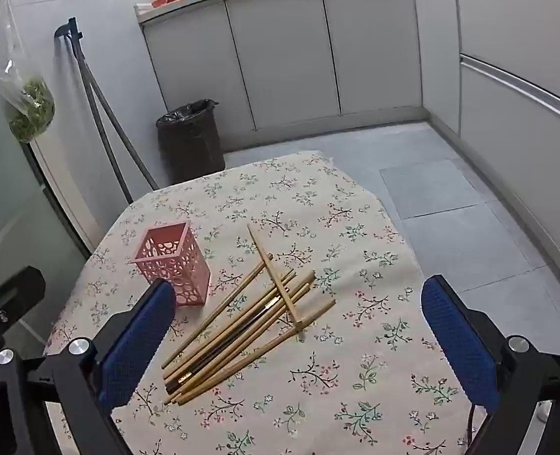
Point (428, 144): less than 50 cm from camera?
nope
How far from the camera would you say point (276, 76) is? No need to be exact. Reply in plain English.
It's about 124 cm away.
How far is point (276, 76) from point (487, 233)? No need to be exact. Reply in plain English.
Roughly 106 cm.
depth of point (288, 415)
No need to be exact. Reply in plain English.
Estimated at 29 cm.
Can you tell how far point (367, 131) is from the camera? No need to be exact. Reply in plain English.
About 136 cm.
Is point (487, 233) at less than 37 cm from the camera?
nope
